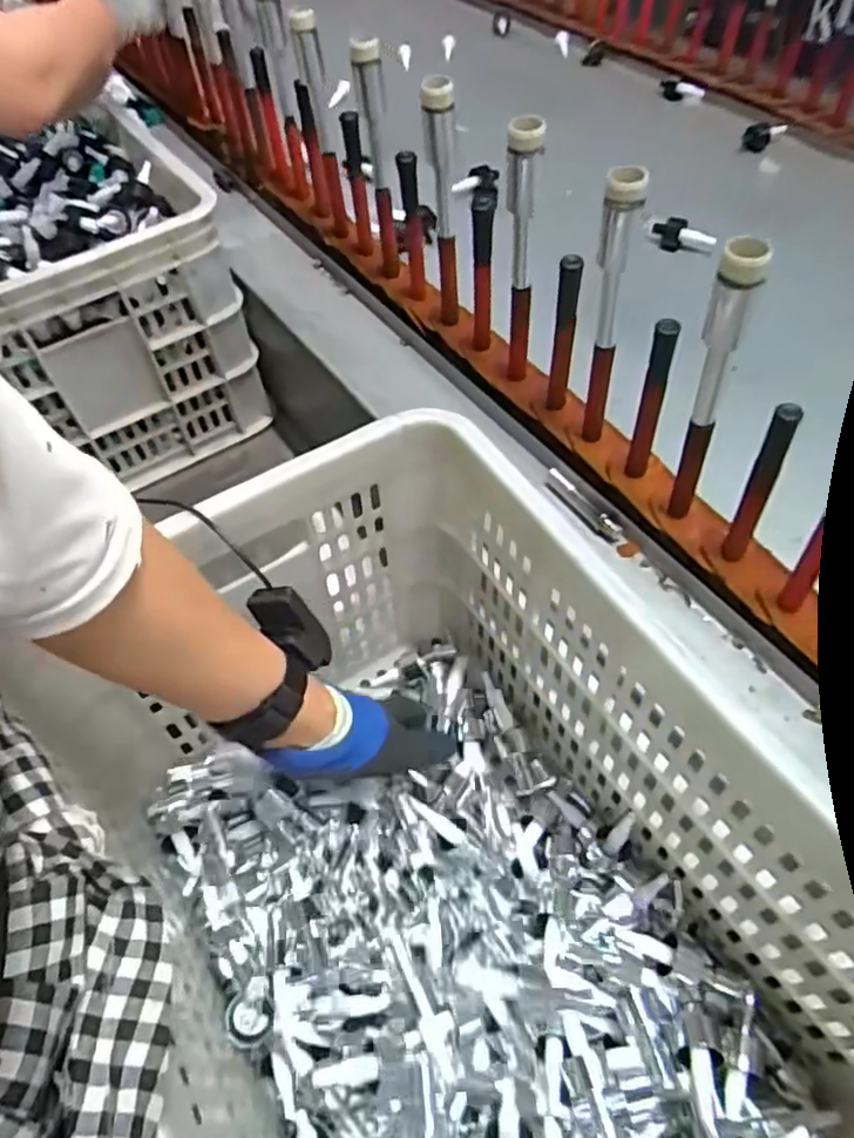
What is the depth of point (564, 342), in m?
0.565
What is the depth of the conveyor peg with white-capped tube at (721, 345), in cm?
46.8
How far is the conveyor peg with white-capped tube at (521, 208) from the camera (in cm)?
56.8
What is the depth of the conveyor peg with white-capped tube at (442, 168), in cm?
62.3
